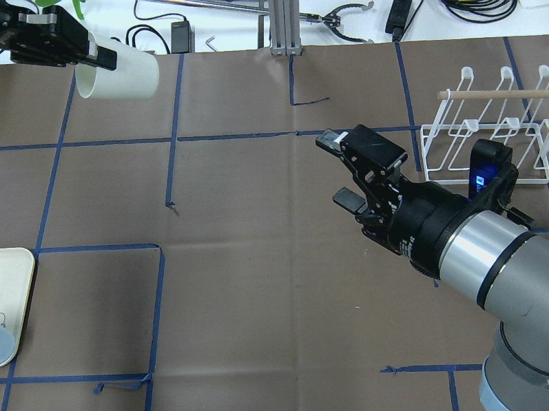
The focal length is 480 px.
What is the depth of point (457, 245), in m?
0.399
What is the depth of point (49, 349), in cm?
82.8
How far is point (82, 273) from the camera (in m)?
0.880
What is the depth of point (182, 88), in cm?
104.7
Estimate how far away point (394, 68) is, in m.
1.036
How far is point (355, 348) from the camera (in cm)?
79.7
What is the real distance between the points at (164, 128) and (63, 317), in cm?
42.7
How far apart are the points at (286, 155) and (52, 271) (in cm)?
49.3
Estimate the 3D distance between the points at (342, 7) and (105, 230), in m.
0.821
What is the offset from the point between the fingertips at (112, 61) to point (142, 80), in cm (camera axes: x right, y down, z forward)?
2.6, 1.2, 3.1
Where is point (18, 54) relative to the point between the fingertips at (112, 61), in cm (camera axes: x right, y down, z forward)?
-7.6, 1.6, -6.2
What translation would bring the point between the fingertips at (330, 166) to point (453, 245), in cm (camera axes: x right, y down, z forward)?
8.9, 8.8, -13.3
